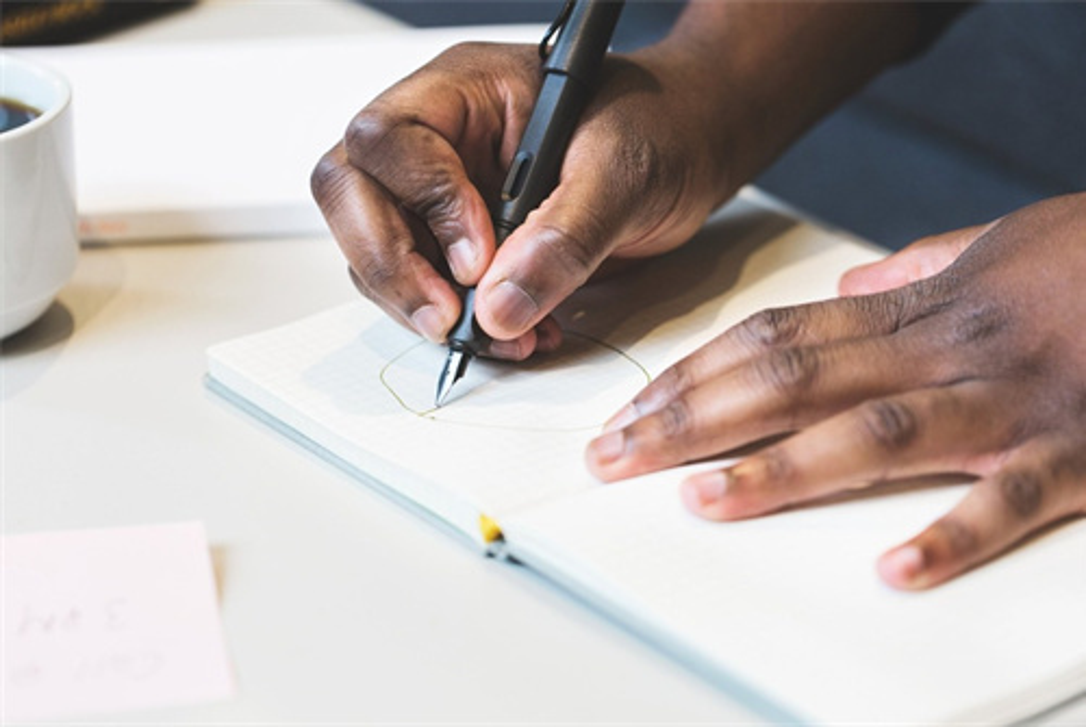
(1) How far is the point at (127, 241) from me, looking through this camera?
1: 0.738 meters 2: 1.753 meters 3: 1.137 meters
Solution: 1
(2) How far is the white page at (522, 402) from me, looking through this camera?
1: 0.620 meters 2: 0.366 meters 3: 0.216 meters
Solution: 1
(3) How far is the point at (159, 304) from me, looking through this camera?
1: 0.696 meters 2: 0.209 meters 3: 1.271 meters 4: 0.382 meters
Solution: 1
(4) How far is the point at (991, 437) from me, looking through this camera?
1: 0.374 meters 2: 0.579 meters
Solution: 2
(5) How far is the point at (689, 272) from me, looking through this camera?
1: 0.706 meters 2: 0.240 meters 3: 0.411 meters 4: 0.140 meters
Solution: 1
(6) What is the distance between the point at (991, 437) and the white page at (522, 402), measured point to point?
1: 0.242 meters 2: 0.037 meters 3: 0.130 meters 4: 0.069 meters
Solution: 3
